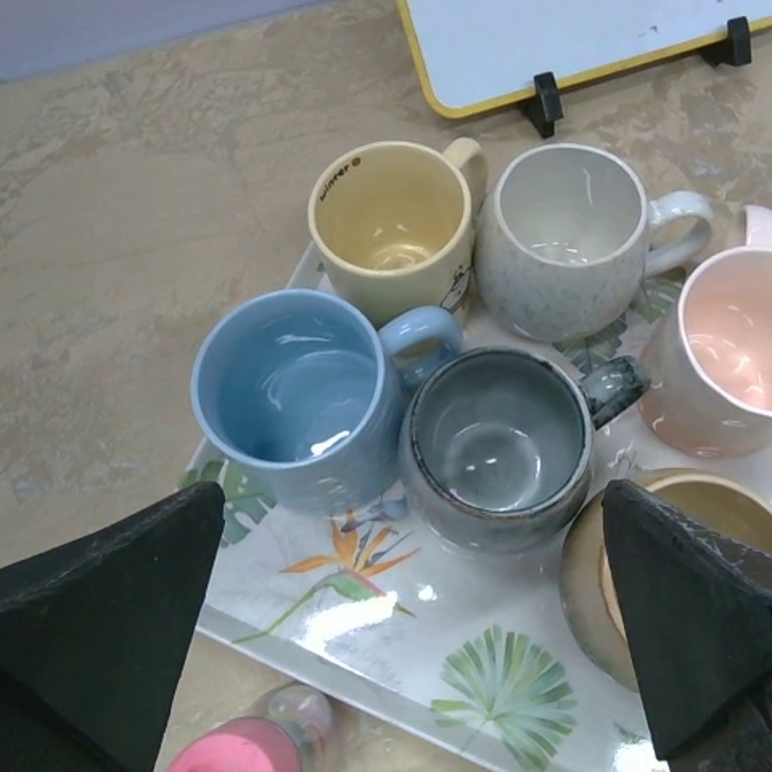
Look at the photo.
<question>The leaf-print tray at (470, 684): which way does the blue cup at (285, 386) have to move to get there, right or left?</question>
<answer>Right</answer>
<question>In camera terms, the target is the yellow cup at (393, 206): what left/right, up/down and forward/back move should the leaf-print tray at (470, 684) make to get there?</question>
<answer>4.2 centimetres left / 25.4 centimetres up / 2.8 centimetres forward</answer>
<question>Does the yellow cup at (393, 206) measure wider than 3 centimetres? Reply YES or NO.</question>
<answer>YES</answer>
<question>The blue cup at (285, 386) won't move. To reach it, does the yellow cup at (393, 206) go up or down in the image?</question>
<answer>Down</answer>
